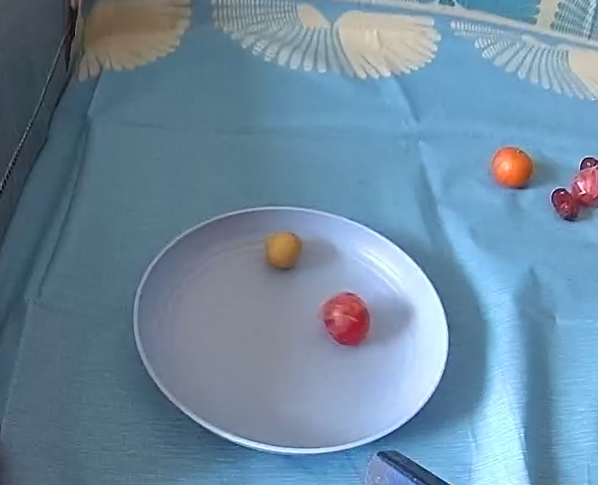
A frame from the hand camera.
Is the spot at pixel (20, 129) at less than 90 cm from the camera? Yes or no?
yes

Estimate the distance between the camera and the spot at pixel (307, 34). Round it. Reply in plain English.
I'd estimate 72 cm.

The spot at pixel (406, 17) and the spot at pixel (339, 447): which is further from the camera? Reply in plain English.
The spot at pixel (406, 17) is deeper.

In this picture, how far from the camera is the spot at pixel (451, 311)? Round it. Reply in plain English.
Looks like 44 cm.

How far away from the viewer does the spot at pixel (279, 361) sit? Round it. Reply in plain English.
The depth is 39 cm.

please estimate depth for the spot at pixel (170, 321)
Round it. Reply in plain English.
The spot at pixel (170, 321) sits about 39 cm away.

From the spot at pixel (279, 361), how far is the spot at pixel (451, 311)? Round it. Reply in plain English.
Estimated: 14 cm.

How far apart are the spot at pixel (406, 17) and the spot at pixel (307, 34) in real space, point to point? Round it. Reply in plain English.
Somewhere around 14 cm.

